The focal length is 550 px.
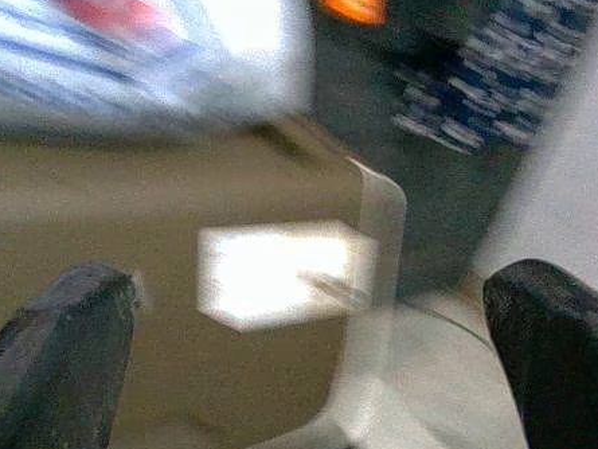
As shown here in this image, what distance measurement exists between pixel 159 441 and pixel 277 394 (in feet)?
0.260

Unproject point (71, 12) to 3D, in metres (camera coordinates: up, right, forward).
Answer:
(0.110, -0.119, 0.285)

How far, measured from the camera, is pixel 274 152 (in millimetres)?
376

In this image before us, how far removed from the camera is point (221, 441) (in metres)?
0.329

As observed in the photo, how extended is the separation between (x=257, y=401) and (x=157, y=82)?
20.3 cm

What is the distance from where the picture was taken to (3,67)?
286mm

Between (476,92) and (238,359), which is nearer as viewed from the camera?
(238,359)

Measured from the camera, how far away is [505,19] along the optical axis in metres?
0.979

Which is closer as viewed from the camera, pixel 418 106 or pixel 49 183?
pixel 49 183

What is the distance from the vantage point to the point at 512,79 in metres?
1.057

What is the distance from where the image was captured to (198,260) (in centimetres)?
28.7

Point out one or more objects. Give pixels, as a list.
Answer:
- olive-brown case [46,254]

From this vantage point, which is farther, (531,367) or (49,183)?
(49,183)

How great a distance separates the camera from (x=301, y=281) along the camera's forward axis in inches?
12.91

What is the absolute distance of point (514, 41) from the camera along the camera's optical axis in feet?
3.330

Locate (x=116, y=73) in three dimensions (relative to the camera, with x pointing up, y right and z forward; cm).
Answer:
(8.5, -10.3, 30.8)

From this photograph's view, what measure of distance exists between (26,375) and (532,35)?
3.716 feet

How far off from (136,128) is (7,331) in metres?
0.285
